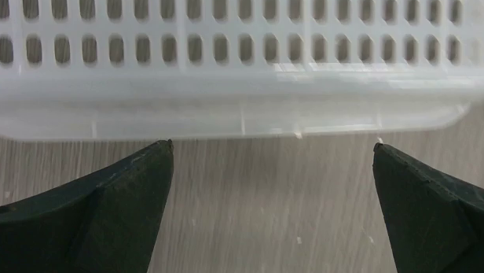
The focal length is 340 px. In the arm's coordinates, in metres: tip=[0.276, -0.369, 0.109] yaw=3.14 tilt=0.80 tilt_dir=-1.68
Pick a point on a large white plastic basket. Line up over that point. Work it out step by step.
Large white plastic basket: pixel (142, 27)
Spot straight below the gripper: (261, 124)
Offset right in the picture ≈ -0.048 m
Offset up in the picture ≈ 0.050 m
Picture right, in the arm's axes = (cos(yaw), sin(yaw)) = (cos(3.14), sin(3.14)) = (-1.000, 0.002)
Picture up, in the arm's axes = (-sin(yaw), cos(yaw)) = (-0.002, -1.000)
Move = offset right × picture right + offset up × picture up = -0.048 × (-1.000, 0.002) + 0.050 × (-0.002, -1.000) = (0.048, -0.050) m
Target = tip + move = (0.276, -0.369) + (0.048, -0.050) = (0.324, -0.419) m
Distance to move = √(0.048² + (-0.050)²) = 0.069 m
Lined up before moving (within 0.02 m)? 0.069 ≥ 0.02, so no
